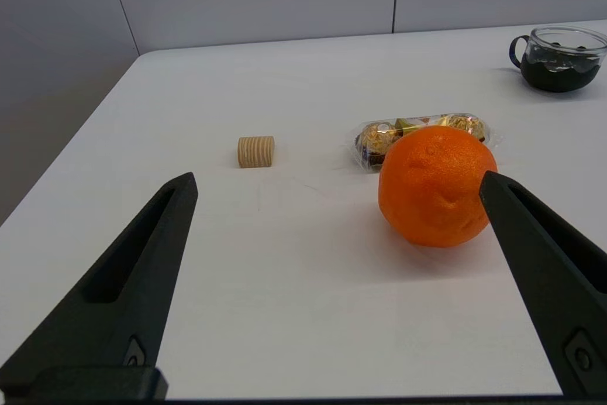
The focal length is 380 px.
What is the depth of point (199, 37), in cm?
57.8
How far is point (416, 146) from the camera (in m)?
0.228
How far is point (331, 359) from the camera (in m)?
0.207
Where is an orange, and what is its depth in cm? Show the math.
Position in the image: (438, 162)
Endpoints: (425, 245), (445, 126)
Apparent span = √((445 - 425)² + (245 - 126)²) = 121 px
Physical span ≈ 7.5 cm
Distance from the camera = focal length · physical span / apparent span = 380 · 7.5 / 121 = 23.6 cm
